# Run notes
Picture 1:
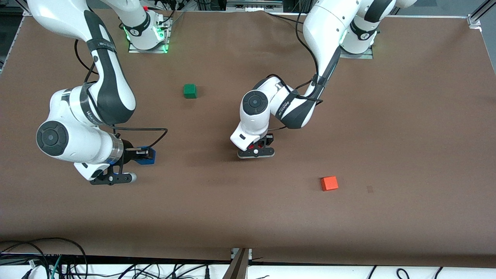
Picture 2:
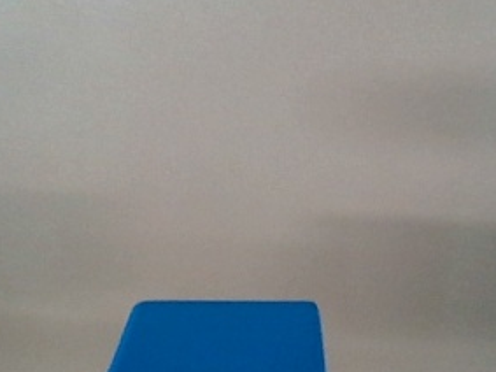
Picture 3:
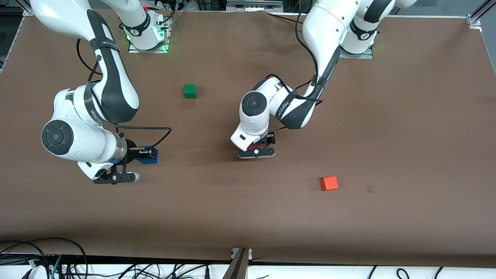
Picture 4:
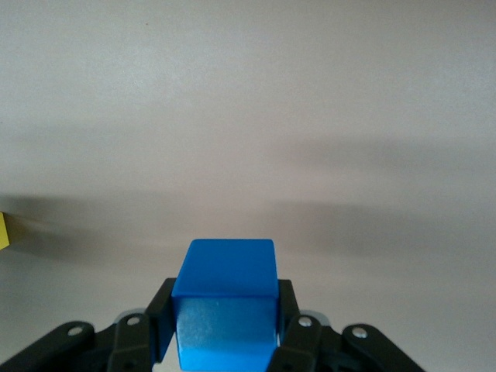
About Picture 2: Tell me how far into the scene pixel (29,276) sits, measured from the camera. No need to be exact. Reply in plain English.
Approximately 388 millimeters.
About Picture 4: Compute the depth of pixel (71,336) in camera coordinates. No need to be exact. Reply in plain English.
Maybe 104 millimeters.
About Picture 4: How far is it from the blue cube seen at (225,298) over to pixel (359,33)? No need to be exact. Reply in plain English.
Approximately 290 millimeters.
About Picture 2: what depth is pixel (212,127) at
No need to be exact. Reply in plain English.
350 millimeters, roughly.
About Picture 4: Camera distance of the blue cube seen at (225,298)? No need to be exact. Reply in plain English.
Roughly 132 millimeters.
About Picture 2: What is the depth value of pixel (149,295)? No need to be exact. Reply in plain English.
Roughly 382 millimeters from the viewpoint.
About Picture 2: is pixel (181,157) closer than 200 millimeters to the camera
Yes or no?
No
